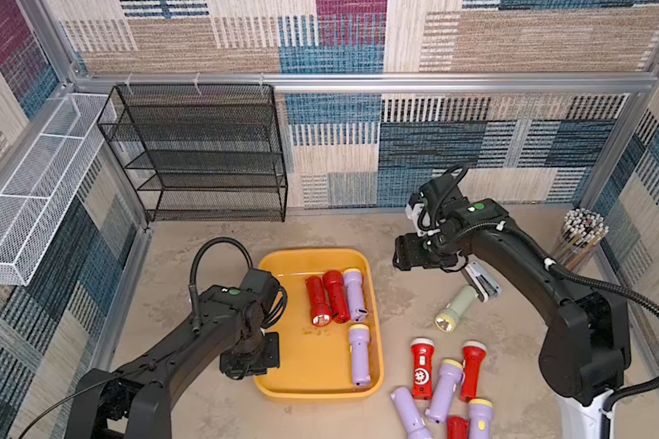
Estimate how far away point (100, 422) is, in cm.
49.4
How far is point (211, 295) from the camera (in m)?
0.650
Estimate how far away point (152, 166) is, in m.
1.110
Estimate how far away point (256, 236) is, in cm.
118.2
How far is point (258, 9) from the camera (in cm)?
85.3
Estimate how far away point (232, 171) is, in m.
1.159
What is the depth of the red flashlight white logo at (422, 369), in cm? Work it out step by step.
True size ≈ 12.1 cm
Opposite edges: (422, 338), (422, 400)
Size in pixels = 400 - 338 = 62 px
Focal length ≈ 460 px
Depth = focal length * true size / size in pixels = 460 * 12.1 / 62 = 89.8 cm
